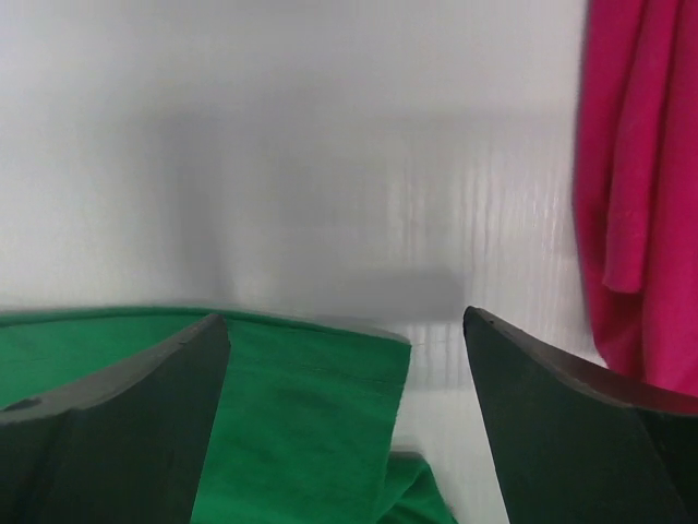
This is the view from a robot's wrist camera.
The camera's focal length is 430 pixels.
From where the camera is, is the point at column 339, row 141 the more distant one compared to the point at column 62, row 436?
yes

From where the camera is, is the point at column 136, row 424 the more distant one compared to the point at column 268, row 54?
no

Estimate how far the point at column 395, row 241 lies from the point at column 136, row 424 in the physical scene. Give it in inches. Tell me briefly.
4.0 inches

Depth estimate for the point at column 348, row 262, please. Give it in inches. Tell me briefly.
6.2 inches from the camera.

Compute the depth of the point at column 395, row 241 in camera coordinates. Give it in inches. Tell me briefly.
Approximately 6.1 inches.

Can you measure the point at column 268, row 54 to the point at column 62, row 436? Give it in inches. Tell me briefly.
Straight line: 4.9 inches.

Please tell me the depth of the point at column 660, row 253 as seen from the camera. Give it in inches. Answer in a sentence.
The camera is 5.1 inches from the point at column 660, row 253.

